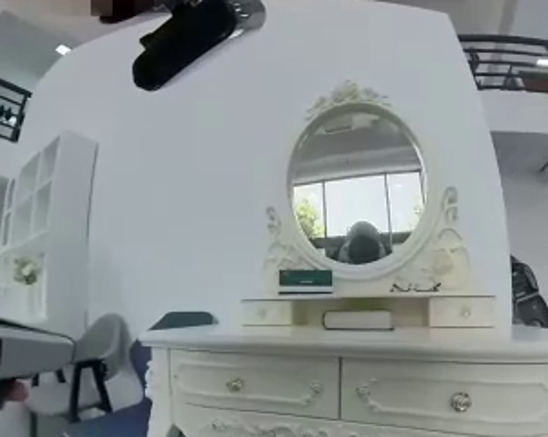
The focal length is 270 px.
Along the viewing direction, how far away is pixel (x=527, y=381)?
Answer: The distance between the lens and pixel (x=527, y=381) is 261 millimeters.
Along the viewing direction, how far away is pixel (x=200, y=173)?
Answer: The distance between the lens and pixel (x=200, y=173) is 1103 millimeters.
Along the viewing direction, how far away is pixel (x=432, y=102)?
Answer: The distance between the lens and pixel (x=432, y=102) is 834 millimeters.
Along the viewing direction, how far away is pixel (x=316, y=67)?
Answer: The distance between the lens and pixel (x=316, y=67) is 1023 millimeters.
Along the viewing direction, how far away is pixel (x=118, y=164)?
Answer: The distance between the lens and pixel (x=118, y=164) is 1363 millimeters.
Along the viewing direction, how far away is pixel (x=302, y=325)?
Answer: The distance between the lens and pixel (x=302, y=325) is 677 millimeters.
